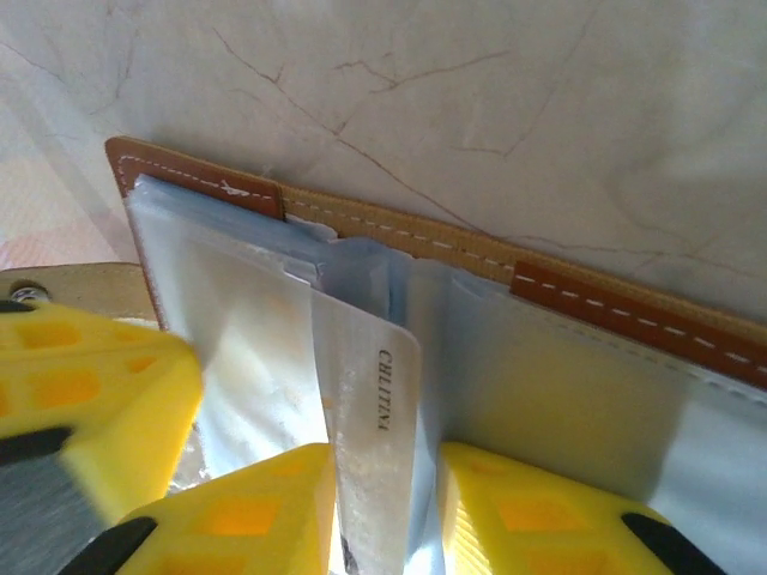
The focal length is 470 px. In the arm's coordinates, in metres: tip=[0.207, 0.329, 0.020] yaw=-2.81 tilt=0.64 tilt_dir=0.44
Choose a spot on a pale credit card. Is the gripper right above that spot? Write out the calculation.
Pale credit card: at (372, 395)
Spot straight below the gripper: (385, 466)
Gap right in the picture ~ 0.000 m
Gap up in the picture ~ 0.022 m
Picture right, in the arm's axes = (cos(yaw), sin(yaw)) = (cos(-2.81), sin(-2.81)) = (-0.946, -0.326)
Picture up, in the arm's axes = (-sin(yaw), cos(yaw)) = (0.326, -0.946)
Move = gap right * picture right + gap up * picture up = 0.000 * (-0.946, -0.326) + 0.022 * (0.326, -0.946) = (0.007, -0.021) m
Target = tip + move = (0.207, 0.329) + (0.007, -0.021) = (0.214, 0.308) m
Distance to move = sqrt(0.007**2 + (-0.021)**2) = 0.022 m
Lined up (within 0.02 m)? 0.022 >= 0.02, so no
